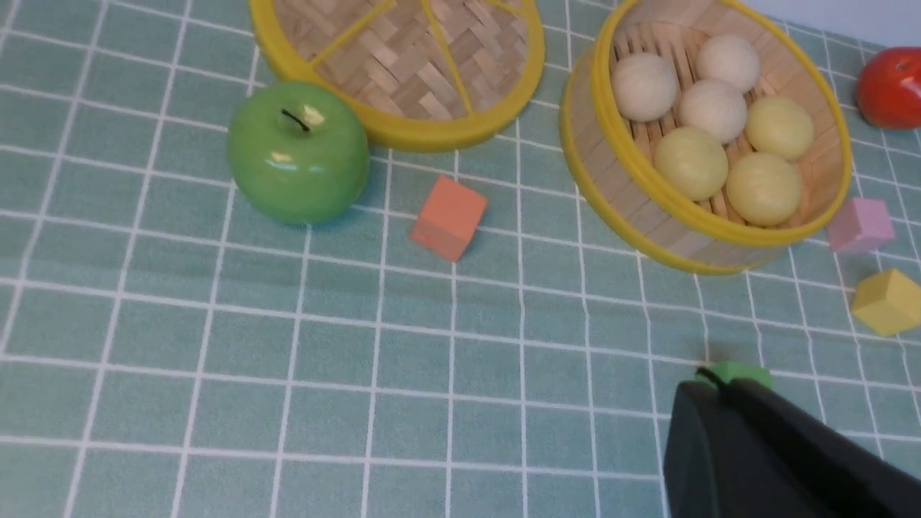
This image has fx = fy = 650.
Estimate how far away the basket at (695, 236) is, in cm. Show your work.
Actual span ~ 20.8 cm
Edges: (600, 33), (804, 237)
Apparent span = sqrt((804 - 600)**2 + (237 - 33)**2) = 288 px
Depth = focal length * actual span / apparent span = 650 * 20.8 / 288 = 46.9 cm
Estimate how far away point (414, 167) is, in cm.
46.1
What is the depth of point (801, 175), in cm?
52.8
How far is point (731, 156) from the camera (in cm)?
52.1
